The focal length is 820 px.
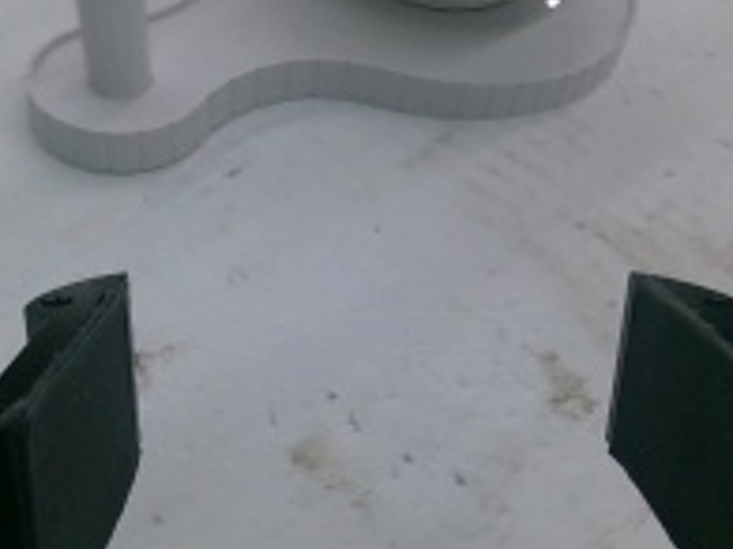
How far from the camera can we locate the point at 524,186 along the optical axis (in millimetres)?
279

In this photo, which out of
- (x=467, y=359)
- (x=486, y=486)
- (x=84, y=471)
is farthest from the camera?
(x=467, y=359)

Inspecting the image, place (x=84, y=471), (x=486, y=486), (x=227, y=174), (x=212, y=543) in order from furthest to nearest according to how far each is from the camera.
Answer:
(x=227, y=174) > (x=486, y=486) > (x=212, y=543) > (x=84, y=471)

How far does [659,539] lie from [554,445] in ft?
0.11

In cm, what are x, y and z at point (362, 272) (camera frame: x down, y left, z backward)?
(0.0, 0.2, -24.3)

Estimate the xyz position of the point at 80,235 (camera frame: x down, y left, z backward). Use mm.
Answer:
(-11, 83, -233)

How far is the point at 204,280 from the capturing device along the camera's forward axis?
231 mm

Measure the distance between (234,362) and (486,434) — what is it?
0.07 metres

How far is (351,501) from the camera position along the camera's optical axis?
0.20 m

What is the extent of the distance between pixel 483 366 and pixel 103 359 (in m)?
0.15

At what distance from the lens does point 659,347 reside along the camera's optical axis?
102 millimetres

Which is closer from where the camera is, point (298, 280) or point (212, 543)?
point (212, 543)

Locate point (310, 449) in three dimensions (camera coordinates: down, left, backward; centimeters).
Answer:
(4.4, 1.4, -20.3)

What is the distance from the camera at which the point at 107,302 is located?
0.10 metres

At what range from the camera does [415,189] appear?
268mm

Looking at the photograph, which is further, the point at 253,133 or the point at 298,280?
the point at 253,133

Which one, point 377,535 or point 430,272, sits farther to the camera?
point 430,272

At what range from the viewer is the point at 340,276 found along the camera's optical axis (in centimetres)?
24.0

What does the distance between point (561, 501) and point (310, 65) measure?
0.536ft

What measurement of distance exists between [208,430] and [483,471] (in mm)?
70

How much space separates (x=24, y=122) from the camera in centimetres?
25.8

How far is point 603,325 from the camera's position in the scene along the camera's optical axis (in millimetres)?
246

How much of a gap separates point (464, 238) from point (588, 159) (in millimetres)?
64
